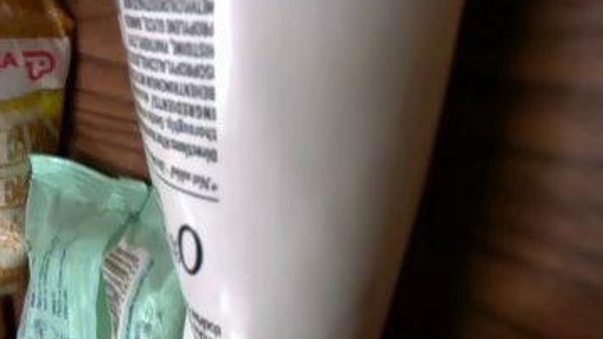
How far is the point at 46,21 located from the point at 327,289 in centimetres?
13.3

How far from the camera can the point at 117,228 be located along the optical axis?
150 mm

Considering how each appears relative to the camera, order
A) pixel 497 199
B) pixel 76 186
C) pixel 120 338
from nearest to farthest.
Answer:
1. pixel 497 199
2. pixel 120 338
3. pixel 76 186

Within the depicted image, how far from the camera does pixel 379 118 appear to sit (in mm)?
64

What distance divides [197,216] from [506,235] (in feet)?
0.158

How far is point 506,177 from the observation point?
0.277 ft

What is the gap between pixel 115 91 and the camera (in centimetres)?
15.7

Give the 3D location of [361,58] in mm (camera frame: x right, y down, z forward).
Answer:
(7, -12, 61)

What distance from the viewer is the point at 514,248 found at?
8.6cm

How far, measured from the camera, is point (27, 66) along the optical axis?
0.157 m

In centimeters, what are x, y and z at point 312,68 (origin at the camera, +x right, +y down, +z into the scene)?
(0.1, -1.1, 6.1)

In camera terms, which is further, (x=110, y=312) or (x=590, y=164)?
(x=110, y=312)

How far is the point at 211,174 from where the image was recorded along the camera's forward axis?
2.67 inches

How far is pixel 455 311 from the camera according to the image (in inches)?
3.72

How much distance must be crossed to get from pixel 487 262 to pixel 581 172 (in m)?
0.021

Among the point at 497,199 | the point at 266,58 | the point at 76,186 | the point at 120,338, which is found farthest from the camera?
the point at 76,186

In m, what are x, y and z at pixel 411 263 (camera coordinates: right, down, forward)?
(0.020, 0.017, 0.099)

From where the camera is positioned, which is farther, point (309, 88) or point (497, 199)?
point (497, 199)

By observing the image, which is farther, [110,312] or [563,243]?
[110,312]

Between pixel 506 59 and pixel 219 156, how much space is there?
45 mm

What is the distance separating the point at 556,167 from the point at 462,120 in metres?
0.016

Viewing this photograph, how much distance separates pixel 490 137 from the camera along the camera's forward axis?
85 mm
